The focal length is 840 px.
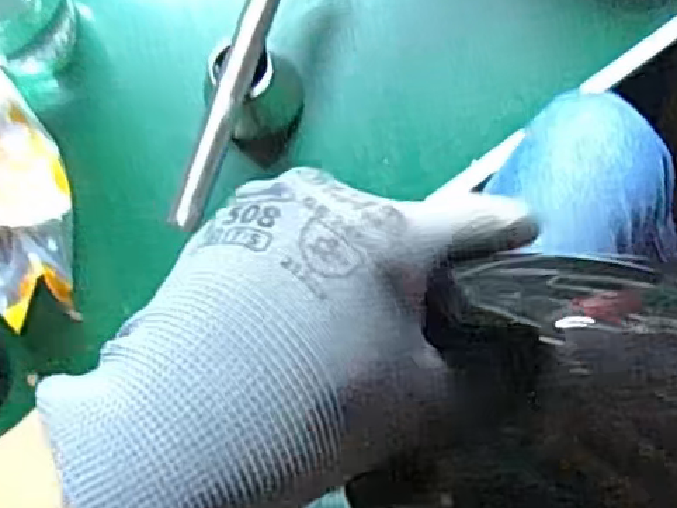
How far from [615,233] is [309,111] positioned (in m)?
0.21

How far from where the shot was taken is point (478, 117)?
54.1 centimetres

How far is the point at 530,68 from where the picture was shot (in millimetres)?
546

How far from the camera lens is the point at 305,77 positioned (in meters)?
0.56

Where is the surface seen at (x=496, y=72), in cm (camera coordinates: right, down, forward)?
(10.4, -11.8, 54.5)

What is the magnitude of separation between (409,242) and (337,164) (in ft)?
1.07

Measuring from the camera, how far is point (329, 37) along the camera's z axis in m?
0.56

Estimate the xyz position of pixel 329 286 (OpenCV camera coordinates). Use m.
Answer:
(-0.002, 0.008, 0.213)

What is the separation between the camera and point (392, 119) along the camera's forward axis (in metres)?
0.54

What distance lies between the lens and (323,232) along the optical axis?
219 millimetres

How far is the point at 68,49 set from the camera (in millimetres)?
575

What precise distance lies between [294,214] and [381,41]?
35.4cm

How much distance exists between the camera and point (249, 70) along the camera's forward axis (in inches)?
19.83

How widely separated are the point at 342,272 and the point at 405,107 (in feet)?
1.14

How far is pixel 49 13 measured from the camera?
544 millimetres

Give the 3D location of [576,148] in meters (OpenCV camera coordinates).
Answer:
(0.134, -0.059, 0.464)
